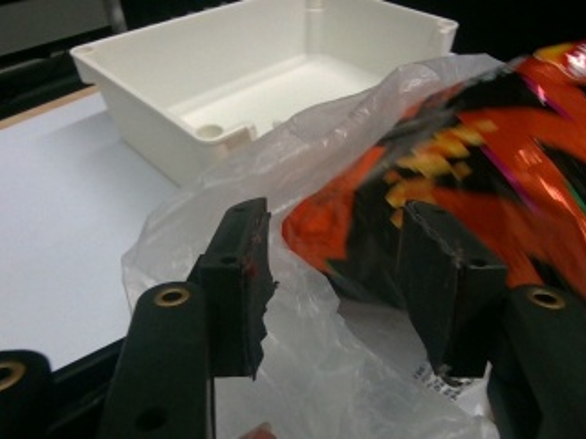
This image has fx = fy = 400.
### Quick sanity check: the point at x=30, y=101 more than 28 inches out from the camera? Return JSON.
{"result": true}

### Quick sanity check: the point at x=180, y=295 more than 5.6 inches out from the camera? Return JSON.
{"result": false}

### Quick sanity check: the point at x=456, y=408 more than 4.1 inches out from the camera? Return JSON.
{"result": true}

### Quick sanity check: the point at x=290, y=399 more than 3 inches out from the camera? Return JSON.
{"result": true}

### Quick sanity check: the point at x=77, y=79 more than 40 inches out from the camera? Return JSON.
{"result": true}

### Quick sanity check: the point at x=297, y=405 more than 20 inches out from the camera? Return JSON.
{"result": false}

